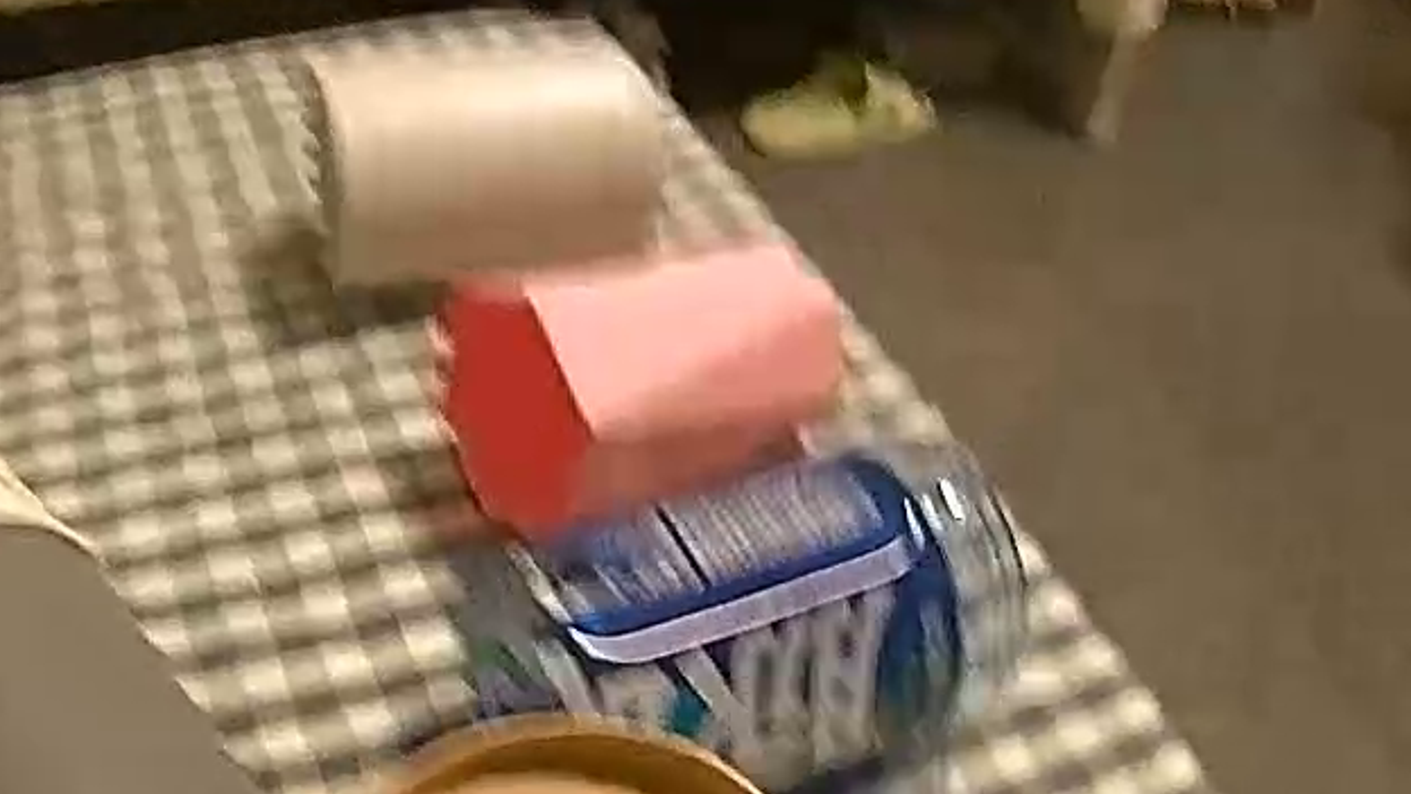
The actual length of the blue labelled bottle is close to 0.12 metres.
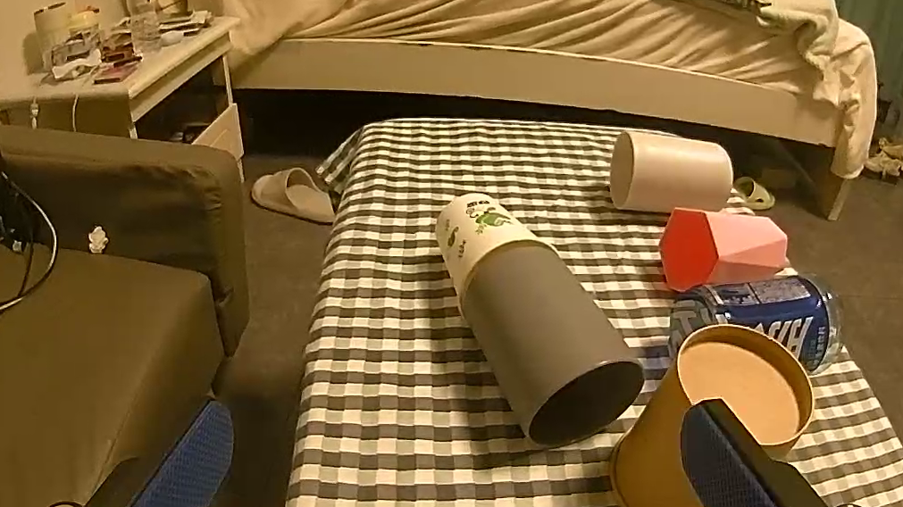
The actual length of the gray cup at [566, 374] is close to 0.12 metres.
